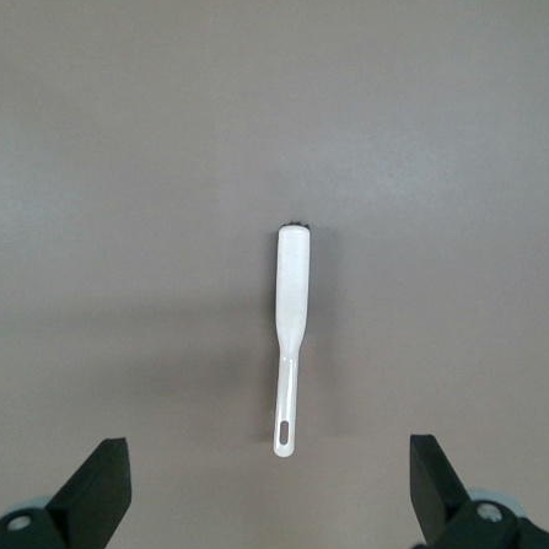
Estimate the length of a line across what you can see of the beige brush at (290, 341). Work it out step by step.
True span ≈ 29.1 cm
Edges: (288, 456), (294, 225)
Span in the image = √((294 − 288)² + (456 − 225)²) = 231 px
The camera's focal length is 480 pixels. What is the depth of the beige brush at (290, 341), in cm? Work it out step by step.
Depth = focal length × true span ÷ span in the image = 480 × 29.1 ÷ 231 = 60.5 cm
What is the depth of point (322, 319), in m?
0.63
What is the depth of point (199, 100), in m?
0.61
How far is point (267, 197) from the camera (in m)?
0.62
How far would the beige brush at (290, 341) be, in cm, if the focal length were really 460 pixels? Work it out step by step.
Depth = focal length × true span ÷ span in the image = 460 × 29.1 ÷ 231 = 57.9 cm
